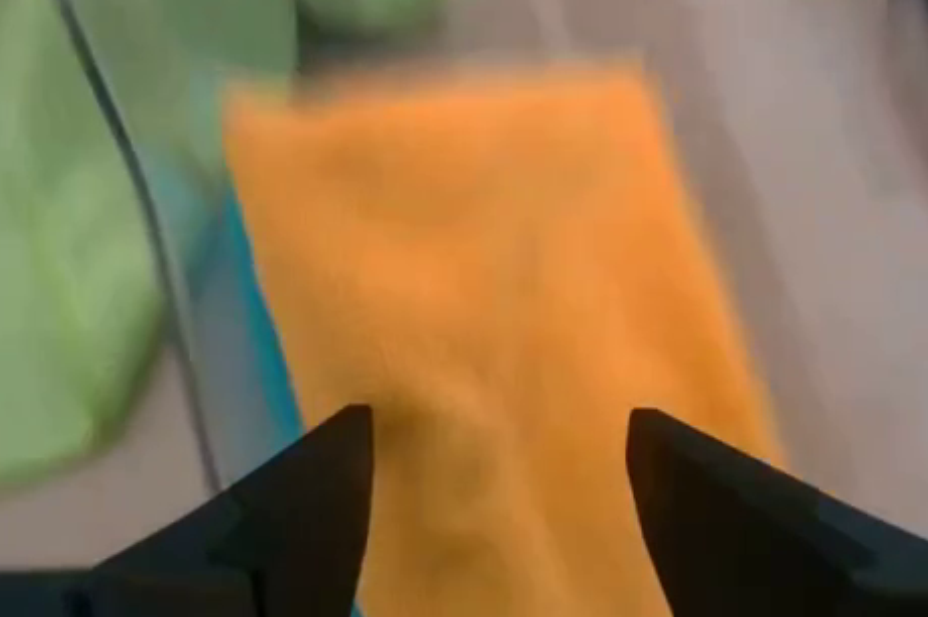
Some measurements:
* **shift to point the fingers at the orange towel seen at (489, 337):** Left 0.003 m, up 0.015 m.
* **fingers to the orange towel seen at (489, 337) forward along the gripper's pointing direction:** 0.014 m.
